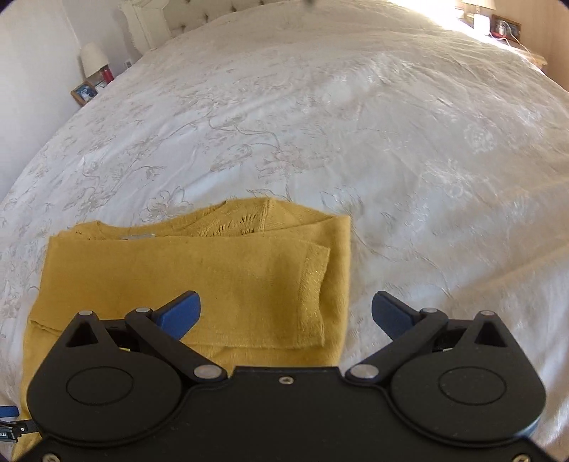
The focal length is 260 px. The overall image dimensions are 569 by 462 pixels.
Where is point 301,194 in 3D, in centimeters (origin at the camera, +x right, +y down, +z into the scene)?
(0.9, -3.9, 24.5)

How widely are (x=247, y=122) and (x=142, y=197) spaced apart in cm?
16.9

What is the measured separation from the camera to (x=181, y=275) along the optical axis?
21.7cm

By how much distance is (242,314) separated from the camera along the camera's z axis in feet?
0.619

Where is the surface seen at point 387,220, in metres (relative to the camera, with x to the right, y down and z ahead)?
(0.081, -0.013, 0.213)

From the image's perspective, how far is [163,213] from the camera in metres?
0.268

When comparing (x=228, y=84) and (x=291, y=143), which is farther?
(x=228, y=84)

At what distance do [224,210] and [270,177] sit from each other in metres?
0.058

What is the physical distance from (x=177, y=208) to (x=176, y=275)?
0.084 m

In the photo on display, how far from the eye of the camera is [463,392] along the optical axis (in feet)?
0.139

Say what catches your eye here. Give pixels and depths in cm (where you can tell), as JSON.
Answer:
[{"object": "headboard", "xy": [213, 14]}, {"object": "sweater", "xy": [213, 277], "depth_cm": 21.0}, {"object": "folded sleeve cuff", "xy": [315, 284], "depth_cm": 18.9}, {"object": "bedspread", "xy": [391, 141], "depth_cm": 26.5}, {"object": "lamp", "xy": [92, 57]}]

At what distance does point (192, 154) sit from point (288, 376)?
1.047ft

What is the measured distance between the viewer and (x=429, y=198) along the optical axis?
216 millimetres

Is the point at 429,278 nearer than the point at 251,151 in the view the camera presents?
Yes

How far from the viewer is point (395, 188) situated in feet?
0.752

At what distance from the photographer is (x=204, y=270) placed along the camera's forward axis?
0.215 meters

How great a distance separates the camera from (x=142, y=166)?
1.071ft

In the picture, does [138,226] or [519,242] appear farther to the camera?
[138,226]
